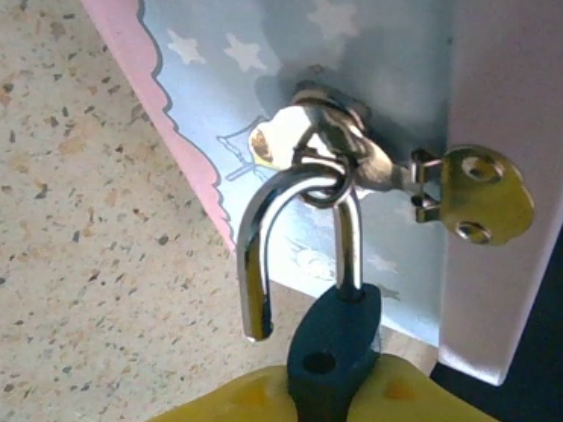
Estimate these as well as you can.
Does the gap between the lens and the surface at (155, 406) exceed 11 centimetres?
yes

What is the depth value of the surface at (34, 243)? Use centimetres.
From the viewpoint of this photo, the surface at (34, 243) is 13.3 centimetres away.

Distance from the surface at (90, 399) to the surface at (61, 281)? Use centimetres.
Taking depth into account, the surface at (61, 281) and the surface at (90, 399) are 4.9 centimetres apart.

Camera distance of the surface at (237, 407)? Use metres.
Along the camera's viewing axis, the surface at (237, 407) is 0.077 metres out.

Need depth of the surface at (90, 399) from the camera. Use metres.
The z-distance from the camera to the surface at (90, 399) is 0.176 metres.

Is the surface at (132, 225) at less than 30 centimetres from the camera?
yes

